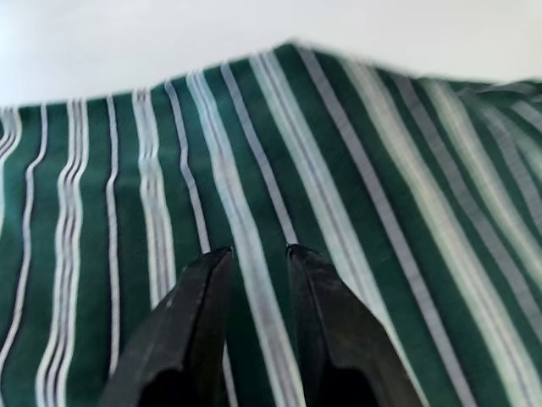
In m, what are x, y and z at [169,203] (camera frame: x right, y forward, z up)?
(-0.055, 0.142, 0.011)

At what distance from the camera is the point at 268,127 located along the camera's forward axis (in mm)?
159

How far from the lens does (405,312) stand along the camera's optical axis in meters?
0.13

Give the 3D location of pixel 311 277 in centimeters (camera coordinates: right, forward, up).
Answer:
(1.2, 7.2, -1.5)

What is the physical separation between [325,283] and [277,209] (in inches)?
2.97

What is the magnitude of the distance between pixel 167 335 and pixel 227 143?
0.404ft

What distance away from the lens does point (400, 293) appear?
12.9 centimetres

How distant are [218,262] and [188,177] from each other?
86mm

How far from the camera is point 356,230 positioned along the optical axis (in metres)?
0.14

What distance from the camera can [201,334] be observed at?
61mm

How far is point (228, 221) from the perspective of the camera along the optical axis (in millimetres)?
137

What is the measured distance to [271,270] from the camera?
0.418ft

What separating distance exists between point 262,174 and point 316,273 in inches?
3.44

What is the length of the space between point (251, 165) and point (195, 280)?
0.308 ft

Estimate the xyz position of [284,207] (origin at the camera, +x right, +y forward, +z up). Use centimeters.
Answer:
(0.9, 14.1, 0.9)

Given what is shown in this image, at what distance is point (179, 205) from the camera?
142 millimetres

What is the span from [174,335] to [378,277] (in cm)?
10.6

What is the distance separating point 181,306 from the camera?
0.06m
